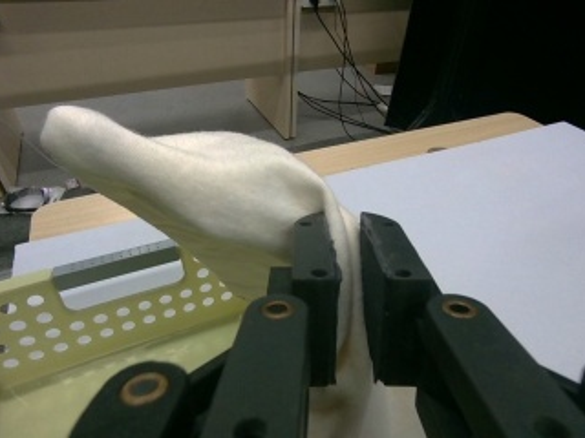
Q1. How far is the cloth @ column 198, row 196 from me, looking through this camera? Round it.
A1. 11 cm, roughly.

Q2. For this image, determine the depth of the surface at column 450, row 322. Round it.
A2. Somewhere near 6 cm.

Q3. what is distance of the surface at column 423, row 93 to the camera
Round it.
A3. Depth: 158 cm.

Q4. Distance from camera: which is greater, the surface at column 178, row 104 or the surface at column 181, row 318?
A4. That would be the surface at column 178, row 104.

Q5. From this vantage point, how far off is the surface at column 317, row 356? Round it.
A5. The depth is 8 cm.

